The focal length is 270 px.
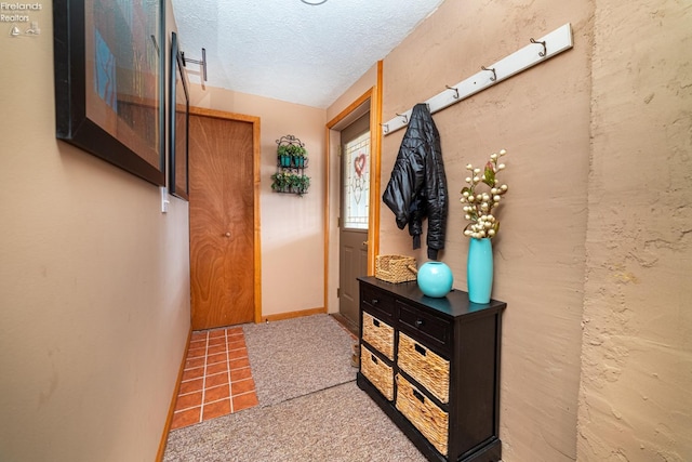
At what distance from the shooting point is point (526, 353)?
4.08ft

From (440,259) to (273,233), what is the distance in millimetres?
1980

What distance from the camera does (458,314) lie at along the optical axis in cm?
118

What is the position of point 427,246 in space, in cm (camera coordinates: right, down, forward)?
(51, 10, 169)

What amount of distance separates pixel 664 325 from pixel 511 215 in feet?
2.06

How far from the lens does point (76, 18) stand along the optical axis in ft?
1.70

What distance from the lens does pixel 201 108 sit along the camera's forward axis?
267cm

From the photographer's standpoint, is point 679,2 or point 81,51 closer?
point 81,51

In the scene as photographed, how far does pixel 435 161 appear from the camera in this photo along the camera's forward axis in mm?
1610

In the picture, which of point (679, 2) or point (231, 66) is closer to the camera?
point (679, 2)

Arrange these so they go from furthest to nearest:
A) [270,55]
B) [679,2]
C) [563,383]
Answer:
[270,55] → [563,383] → [679,2]

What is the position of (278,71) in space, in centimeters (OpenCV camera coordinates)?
(-62, -145, 245)

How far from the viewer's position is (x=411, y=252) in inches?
77.8

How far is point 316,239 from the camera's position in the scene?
3285 mm

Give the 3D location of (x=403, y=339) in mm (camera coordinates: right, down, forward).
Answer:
(320, 598, 1485)

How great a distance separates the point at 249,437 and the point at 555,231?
1819 mm

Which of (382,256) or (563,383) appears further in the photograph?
(382,256)

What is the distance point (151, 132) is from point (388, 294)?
1.43 m

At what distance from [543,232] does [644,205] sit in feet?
1.17

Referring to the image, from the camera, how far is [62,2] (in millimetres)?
485

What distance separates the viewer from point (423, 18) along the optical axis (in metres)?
1.80

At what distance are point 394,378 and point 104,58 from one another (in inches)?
70.5

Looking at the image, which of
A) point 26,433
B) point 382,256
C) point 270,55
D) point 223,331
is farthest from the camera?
point 223,331
